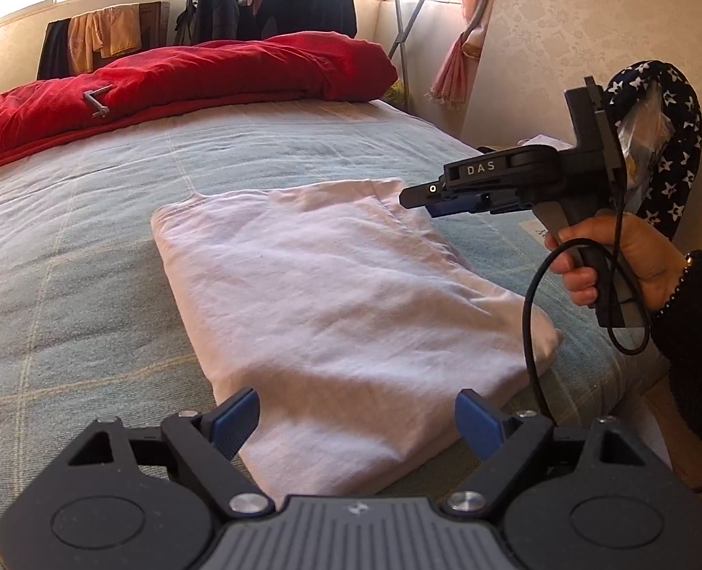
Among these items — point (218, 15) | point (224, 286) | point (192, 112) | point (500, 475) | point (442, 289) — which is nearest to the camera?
point (500, 475)

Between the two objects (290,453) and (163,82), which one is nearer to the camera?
(290,453)

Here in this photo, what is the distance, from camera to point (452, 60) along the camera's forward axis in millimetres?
1761

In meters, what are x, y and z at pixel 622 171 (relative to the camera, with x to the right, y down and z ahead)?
(0.177, -0.078, 0.188)

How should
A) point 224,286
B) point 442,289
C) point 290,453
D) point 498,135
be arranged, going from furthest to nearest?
1. point 498,135
2. point 442,289
3. point 224,286
4. point 290,453

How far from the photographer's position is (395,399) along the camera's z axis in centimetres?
18.9

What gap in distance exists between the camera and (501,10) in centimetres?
137.8

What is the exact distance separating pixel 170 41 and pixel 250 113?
1.43 metres

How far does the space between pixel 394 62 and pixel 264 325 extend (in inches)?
100.63

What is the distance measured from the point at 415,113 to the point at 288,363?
2.38 m

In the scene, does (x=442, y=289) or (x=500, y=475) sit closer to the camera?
(x=500, y=475)

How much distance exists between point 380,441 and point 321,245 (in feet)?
0.54

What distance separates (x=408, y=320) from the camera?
0.786 ft

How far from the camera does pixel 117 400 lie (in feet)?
0.60

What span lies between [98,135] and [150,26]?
1.23 metres

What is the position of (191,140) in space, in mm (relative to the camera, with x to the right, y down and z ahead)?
(-263, -242, 541)

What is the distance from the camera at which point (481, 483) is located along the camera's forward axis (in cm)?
6.3

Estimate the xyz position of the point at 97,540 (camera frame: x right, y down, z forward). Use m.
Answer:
(-0.042, 0.041, 0.039)

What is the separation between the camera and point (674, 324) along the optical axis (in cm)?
19.1

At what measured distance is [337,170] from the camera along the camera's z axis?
0.48 meters

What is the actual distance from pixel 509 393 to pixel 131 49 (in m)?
1.88

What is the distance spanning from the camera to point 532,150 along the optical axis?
215mm

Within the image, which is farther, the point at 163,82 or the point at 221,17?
the point at 221,17
